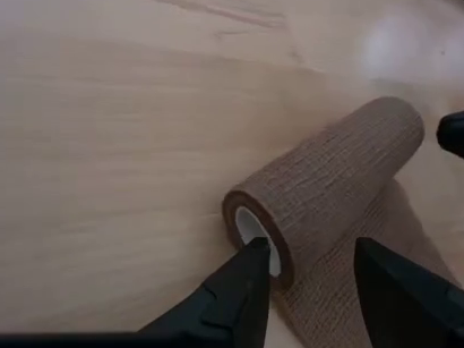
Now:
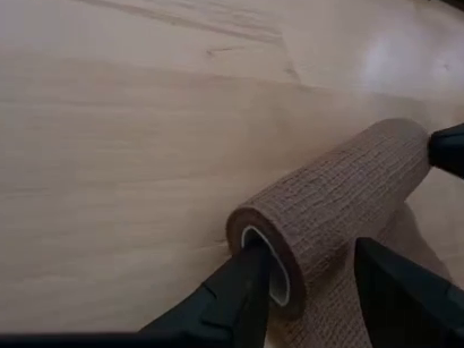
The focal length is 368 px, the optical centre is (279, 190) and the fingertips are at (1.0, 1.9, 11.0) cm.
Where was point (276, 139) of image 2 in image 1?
[277, 118]
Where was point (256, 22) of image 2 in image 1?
[263, 7]
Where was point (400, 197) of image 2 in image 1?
[387, 173]
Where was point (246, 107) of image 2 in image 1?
[249, 87]
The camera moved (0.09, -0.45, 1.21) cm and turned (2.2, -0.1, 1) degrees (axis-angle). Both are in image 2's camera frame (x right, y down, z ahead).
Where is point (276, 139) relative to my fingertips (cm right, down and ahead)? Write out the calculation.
Same point in image 1: (277, 118)
Lens distortion: small
Without the rotation = (277, 118) rotated by (-2.2, 0.1, -1) degrees = (277, 133)
Disparity in y = 133 - 139 = -6 px, too small to triangulate
Estimated depth ≈ 15.4 cm
Right of the camera = (x - centre x) * depth / focal length = (276 - 279) * 15.4 / 368 = -0.1 cm
Down from the camera = (y - centre y) * depth / focal length = (139 - 190) * 15.4 / 368 = -2.1 cm
Offset = (right, down, depth) - fingertips = (-0.1, -2.1, 15.4) - (1.0, 1.9, 11.0) = (-1.1, -4.0, 4.4) cm
Would the fingertips close on that exact spot? no
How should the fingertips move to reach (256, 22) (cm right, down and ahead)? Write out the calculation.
Same point in image 1: (263, 7)
Lens distortion: small
Without the rotation = (263, 7) rotated by (-2.2, 0.1, -1) degrees = (261, 25)
Disparity in x = 261 - 256 = 5 px, too small to triangulate
Estimated depth ≈ 17.7 cm
Right of the camera = (x - centre x) * depth / focal length = (256 - 279) * 17.7 / 368 = -1.1 cm
Down from the camera = (y - centre y) * depth / focal length = (22 - 190) * 17.7 / 368 = -8.1 cm
Offset = (right, down, depth) - fingertips = (-1.1, -8.1, 17.7) - (1.0, 1.9, 11.0) = (-2.1, -10.0, 6.7) cm
Would the fingertips close on that exact spot? no
